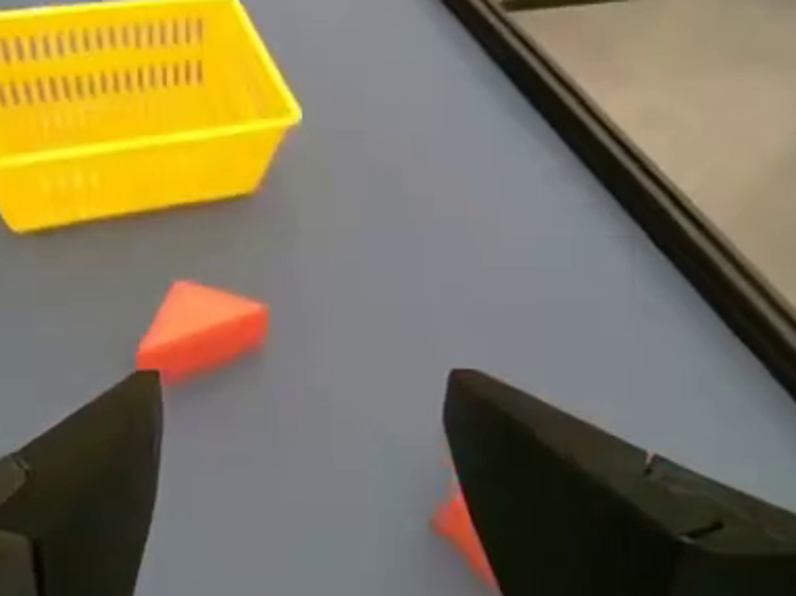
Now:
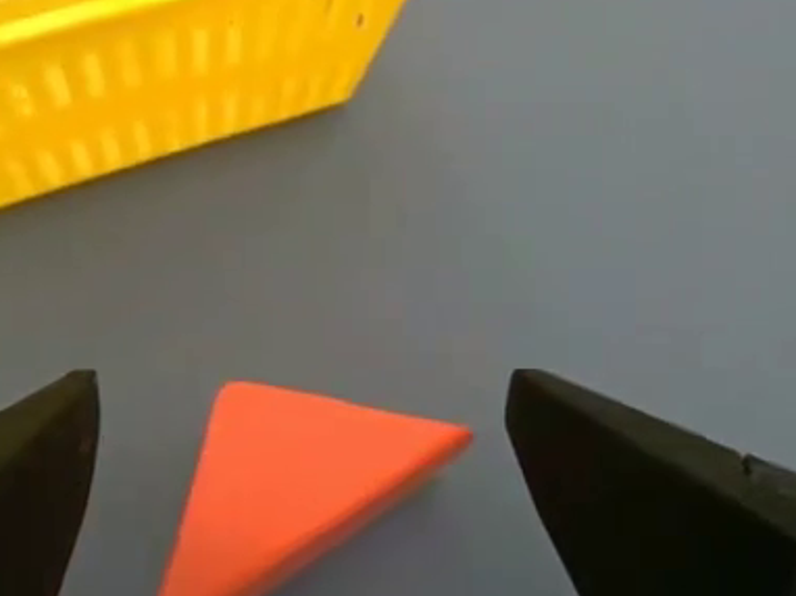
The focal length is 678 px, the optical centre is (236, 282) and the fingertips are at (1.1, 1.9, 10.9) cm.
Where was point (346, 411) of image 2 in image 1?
[221, 295]
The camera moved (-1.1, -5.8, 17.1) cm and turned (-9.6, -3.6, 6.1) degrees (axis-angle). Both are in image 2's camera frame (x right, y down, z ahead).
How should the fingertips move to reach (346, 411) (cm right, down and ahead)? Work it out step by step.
Match in image 1: (221, 295)
Lens distortion: small
Without the rotation = (221, 295) rotated by (9.6, 3.6, -6.1) degrees = (259, 180)
Shift in y = 180 − 411 = -231 px
Pixels from centre = 180 − 282 = -102 px
Depth = (focal length × move down − pixels from centre × move ahead) / shift = (678 × (-5.8) − (-102) × 17.1) / (-231) = (-3932.4 − (-1744.2)) / (-231) = -2188.2 / (-231) = 9.5 cm
Right of the camera = (x − centre x) × depth / focal length = (346 − 236) × 9.5 / 678 = 1.5 cm
Down from the camera = (y − centre y) × depth / focal length = (411 − 282) × 9.5 / 678 = 1.8 cm
From the fingertips = (right, down, depth) − fingertips = (1.5, 1.8, 9.5) − (1.1, 1.9, 10.9) = (0.4, -0.1, -1.4) cm
Would closing now pinch that exact spot? yes
